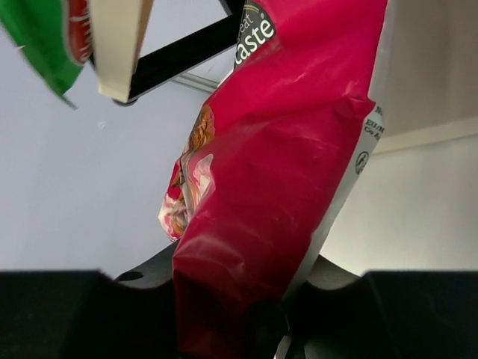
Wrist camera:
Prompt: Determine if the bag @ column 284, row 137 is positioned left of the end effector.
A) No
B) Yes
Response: A

